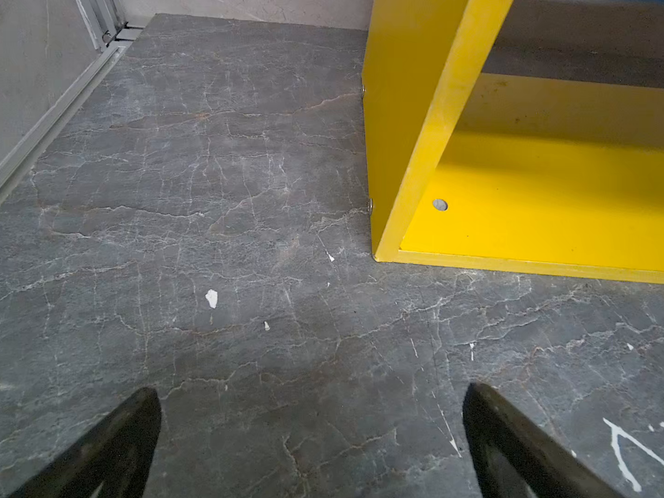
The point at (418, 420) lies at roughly 0.149 m from the camera.
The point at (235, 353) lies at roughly 0.155 m from the camera.
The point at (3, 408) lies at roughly 0.132 m from the camera.
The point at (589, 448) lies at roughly 0.151 m from the camera.
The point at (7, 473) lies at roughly 0.121 m from the camera.
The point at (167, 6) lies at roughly 0.353 m from the camera.
